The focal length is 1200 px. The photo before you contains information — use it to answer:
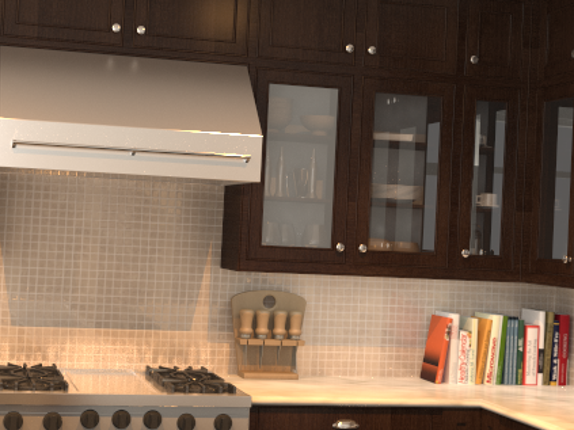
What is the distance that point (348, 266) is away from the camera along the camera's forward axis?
15.4ft

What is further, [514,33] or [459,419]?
[514,33]

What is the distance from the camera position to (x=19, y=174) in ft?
15.3

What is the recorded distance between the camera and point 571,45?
15.2ft

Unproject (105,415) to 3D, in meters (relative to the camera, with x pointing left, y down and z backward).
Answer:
(0.62, 0.69, -4.09)

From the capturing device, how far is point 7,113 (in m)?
4.08

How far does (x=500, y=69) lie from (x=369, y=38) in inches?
22.4

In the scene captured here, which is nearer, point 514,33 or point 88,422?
point 88,422

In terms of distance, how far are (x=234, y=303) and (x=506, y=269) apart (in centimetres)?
111

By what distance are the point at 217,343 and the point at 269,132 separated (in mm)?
903

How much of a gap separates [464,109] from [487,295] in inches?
33.8

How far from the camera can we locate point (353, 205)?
4.71 meters

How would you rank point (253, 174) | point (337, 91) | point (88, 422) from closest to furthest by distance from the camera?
point (88, 422)
point (253, 174)
point (337, 91)

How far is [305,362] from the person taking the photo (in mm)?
4966

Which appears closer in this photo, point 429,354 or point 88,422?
point 88,422

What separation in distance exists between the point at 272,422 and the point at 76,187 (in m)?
1.22

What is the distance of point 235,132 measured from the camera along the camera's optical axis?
14.1 ft

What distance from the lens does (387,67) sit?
187 inches

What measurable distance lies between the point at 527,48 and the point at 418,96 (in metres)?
0.52

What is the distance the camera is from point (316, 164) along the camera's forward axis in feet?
15.3

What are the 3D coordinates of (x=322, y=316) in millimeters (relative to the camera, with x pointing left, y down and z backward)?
(-145, 422, -4984)

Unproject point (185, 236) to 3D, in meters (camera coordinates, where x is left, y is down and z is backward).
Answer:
(0.41, 0.09, -4.83)

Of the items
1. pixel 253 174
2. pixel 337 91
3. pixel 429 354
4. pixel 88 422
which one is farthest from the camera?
pixel 429 354
